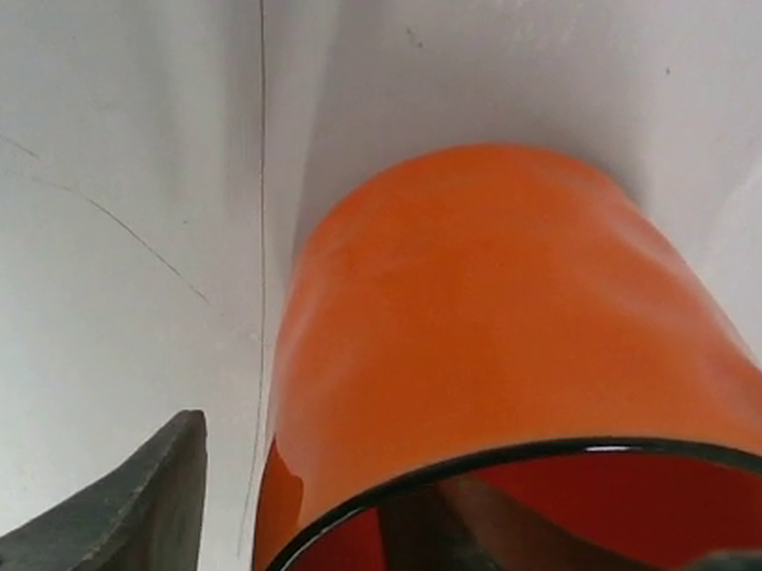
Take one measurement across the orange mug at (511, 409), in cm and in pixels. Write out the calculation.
Real size ≈ 7.4 cm
Opposite edges: (256, 522), (724, 315)
Size in the image = √((724 − 256)² + (522 − 315)²) = 512 px
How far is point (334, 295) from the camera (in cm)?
12.1
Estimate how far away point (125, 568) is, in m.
0.078
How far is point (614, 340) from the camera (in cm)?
8.8
